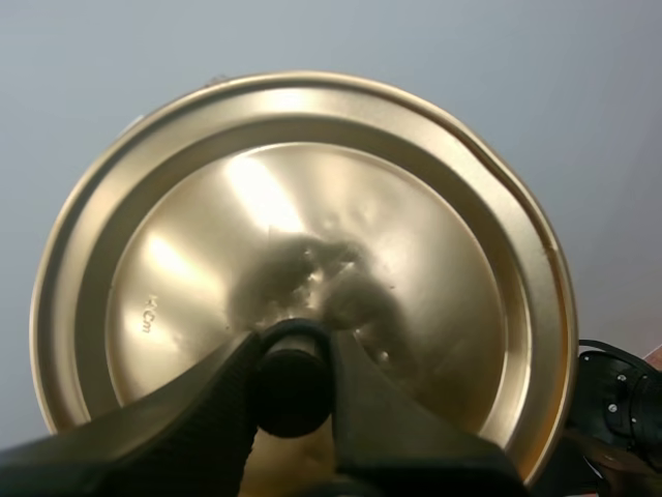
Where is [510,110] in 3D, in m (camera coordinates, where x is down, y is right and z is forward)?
(-0.126, 0.158, 0.366)

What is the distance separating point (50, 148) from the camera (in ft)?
0.987

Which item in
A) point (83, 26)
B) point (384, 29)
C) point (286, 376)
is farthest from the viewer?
point (384, 29)

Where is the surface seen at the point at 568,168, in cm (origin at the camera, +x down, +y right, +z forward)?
(-8.0, 23.3, 40.5)

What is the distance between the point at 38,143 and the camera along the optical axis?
0.298 metres

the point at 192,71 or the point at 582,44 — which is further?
the point at 582,44

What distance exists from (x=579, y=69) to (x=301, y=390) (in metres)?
0.399

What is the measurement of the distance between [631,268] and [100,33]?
23.03 inches

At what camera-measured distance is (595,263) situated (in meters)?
0.465

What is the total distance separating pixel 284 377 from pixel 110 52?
0.288 metres

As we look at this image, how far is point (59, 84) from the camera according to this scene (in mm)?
285

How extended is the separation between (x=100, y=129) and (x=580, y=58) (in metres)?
0.412

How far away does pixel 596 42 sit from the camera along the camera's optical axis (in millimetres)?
357

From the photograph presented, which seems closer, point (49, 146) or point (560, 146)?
point (49, 146)

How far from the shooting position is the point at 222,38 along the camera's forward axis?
294mm

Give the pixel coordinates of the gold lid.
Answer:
[300, 198]

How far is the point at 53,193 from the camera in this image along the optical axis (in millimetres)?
314

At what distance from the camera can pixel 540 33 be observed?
34.3 cm
